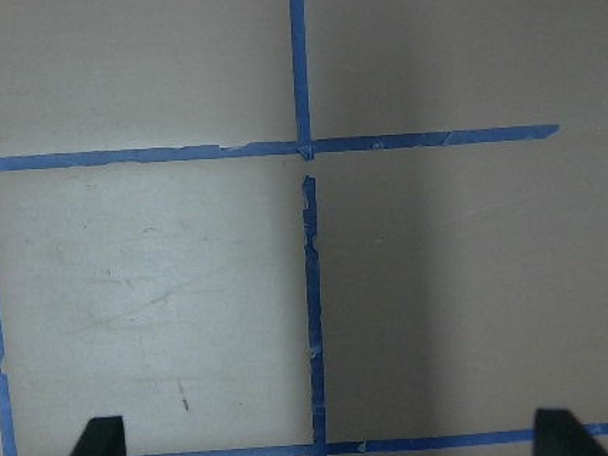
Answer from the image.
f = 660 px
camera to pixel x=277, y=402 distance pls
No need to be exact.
approx. 0.52 meters
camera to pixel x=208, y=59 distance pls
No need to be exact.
approx. 0.46 meters
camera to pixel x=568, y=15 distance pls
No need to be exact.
approx. 0.48 meters
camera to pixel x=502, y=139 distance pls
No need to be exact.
approx. 0.49 meters
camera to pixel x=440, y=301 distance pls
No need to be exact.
approx. 0.52 meters
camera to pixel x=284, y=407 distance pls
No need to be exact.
approx. 0.53 meters
